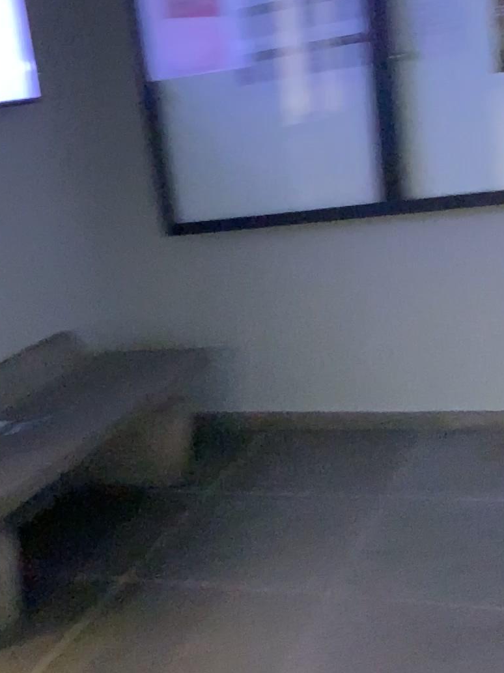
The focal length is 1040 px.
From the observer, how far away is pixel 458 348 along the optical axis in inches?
160

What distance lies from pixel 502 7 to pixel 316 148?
82cm

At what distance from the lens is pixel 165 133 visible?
13.9 feet

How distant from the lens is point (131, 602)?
3.08 metres

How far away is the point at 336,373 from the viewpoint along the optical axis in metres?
4.27

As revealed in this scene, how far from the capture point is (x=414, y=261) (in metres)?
4.06

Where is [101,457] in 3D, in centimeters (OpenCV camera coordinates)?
(-57, 45, 387)

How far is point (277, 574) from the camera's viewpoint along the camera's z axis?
314 centimetres

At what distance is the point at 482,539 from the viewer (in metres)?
3.17

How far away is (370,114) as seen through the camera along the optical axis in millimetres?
3929

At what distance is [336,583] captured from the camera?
3.03 meters

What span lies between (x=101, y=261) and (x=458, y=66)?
5.32ft

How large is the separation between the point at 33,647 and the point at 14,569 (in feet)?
1.00

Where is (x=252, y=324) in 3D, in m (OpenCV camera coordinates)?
(0.00, -0.05, 4.35)

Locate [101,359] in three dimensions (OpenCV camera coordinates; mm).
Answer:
(-605, 91, 4158)
